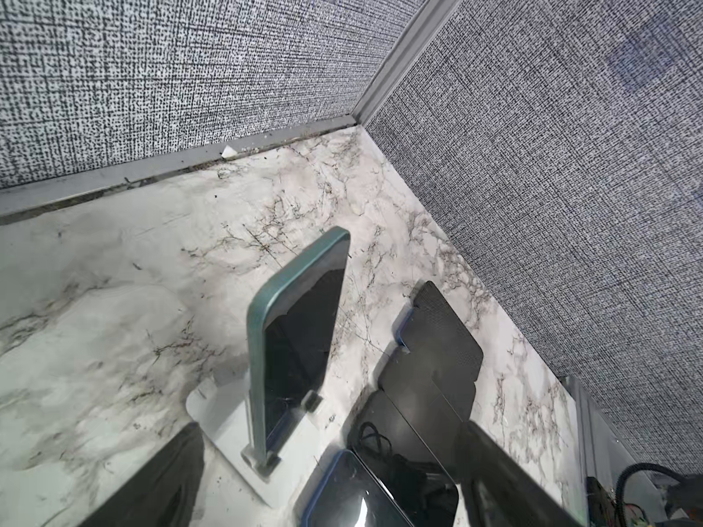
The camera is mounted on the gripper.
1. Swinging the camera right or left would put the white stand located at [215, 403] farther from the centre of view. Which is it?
right
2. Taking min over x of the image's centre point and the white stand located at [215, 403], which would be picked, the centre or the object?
the object
